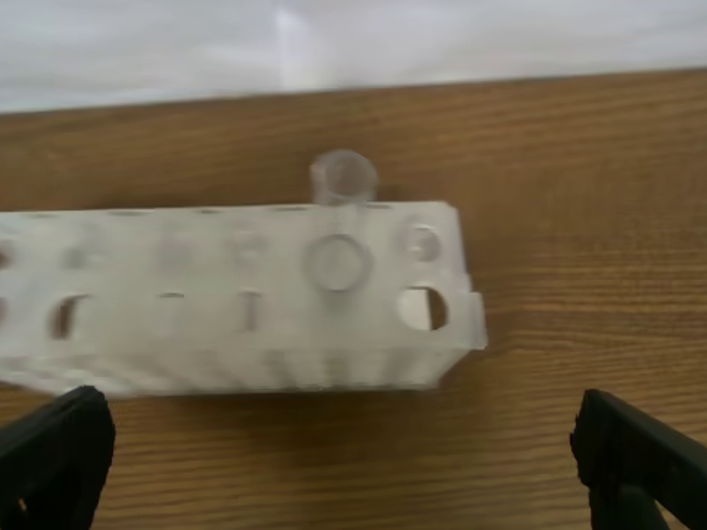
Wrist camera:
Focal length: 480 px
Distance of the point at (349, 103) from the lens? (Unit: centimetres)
31.5 cm

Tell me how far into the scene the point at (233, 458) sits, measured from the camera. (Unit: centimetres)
22.8 cm

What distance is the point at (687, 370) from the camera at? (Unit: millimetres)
252 mm

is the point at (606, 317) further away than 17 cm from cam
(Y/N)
Y

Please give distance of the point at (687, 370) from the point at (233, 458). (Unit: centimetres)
23.5 cm

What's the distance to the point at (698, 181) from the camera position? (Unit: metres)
0.300 m

